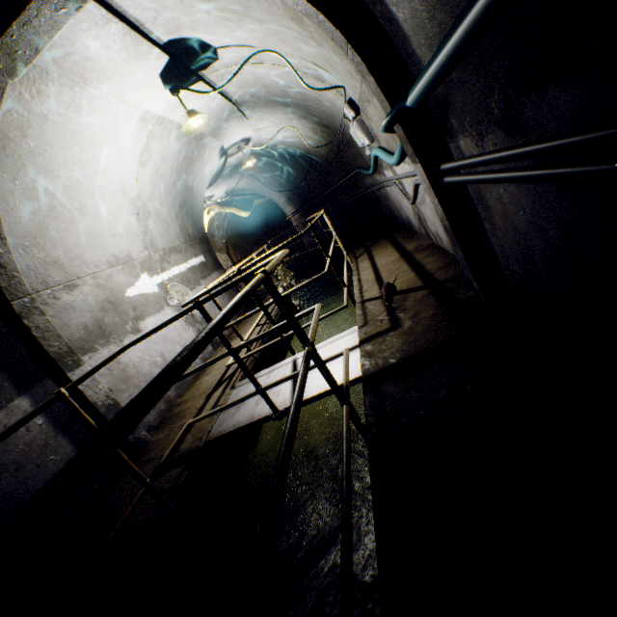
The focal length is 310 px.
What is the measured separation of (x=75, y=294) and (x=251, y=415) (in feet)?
9.85

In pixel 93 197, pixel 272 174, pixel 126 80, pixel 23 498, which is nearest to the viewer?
pixel 23 498

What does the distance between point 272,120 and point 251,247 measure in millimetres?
13884

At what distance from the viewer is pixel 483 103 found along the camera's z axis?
1525 mm

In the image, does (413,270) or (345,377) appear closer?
(345,377)

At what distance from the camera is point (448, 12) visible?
1.37 m

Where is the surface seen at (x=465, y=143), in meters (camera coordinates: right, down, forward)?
(0.99, -1.05, 1.96)

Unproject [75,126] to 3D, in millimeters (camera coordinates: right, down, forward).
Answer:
(-2835, -2212, 3756)

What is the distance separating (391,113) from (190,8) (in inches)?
102

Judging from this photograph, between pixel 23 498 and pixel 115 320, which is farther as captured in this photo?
pixel 115 320

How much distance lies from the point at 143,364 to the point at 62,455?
1.58m

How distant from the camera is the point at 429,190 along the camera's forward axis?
245 centimetres

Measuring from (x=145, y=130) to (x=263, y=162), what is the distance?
6030mm

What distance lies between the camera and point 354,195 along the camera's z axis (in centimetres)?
905

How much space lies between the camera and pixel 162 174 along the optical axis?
19.5 feet

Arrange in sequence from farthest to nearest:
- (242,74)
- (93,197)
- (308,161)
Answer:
(308,161) > (242,74) > (93,197)

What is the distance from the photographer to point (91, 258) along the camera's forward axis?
176 inches

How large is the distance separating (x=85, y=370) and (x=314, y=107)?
20.1 ft

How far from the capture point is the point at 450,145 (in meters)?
2.19

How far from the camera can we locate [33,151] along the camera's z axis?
11.3ft

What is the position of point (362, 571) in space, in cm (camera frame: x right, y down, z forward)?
(39, 194, 227)

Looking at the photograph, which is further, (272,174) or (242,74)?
(272,174)

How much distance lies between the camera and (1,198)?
3273 mm
